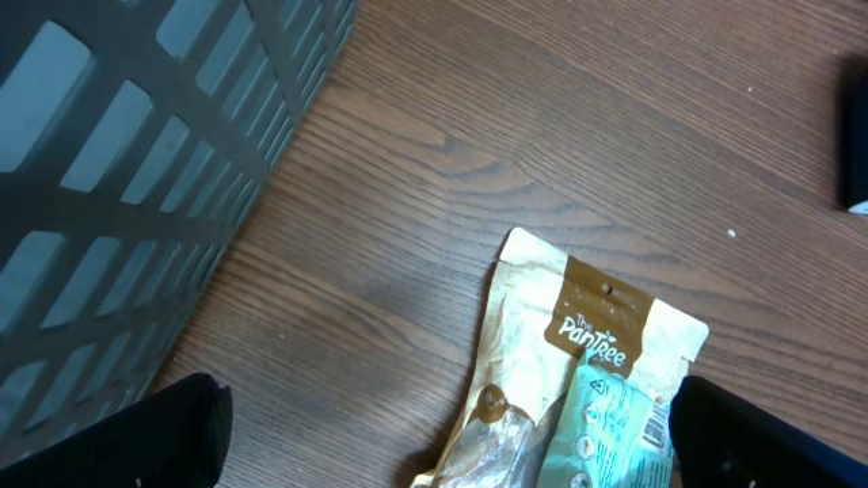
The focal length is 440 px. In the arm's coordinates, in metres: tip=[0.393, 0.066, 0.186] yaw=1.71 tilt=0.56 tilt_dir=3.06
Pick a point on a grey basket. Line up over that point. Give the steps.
Grey basket: at (158, 88)
Going straight down, the gripper lands at: (394, 322)
Error right in the image ≈ -0.069 m
Error up in the image ≈ 0.074 m
Image right, in the arm's axes = (cos(yaw), sin(yaw)) = (cos(1.71), sin(1.71)) = (-0.139, 0.990)
Image up, in the arm's axes = (-sin(yaw), cos(yaw)) = (-0.990, -0.139)
Move = error right × image right + error up × image up = -0.069 × (-0.139, 0.990) + 0.074 × (-0.990, -0.139) = (-0.064, -0.079) m
New position = tip + move = (0.393, 0.066) + (-0.064, -0.079) = (0.329, -0.013) m
Distance to move = √((-0.064)² + (-0.079)²) = 0.102 m
Lined up to begin with (within 0.02 m)? 0.102 ≥ 0.02, so no
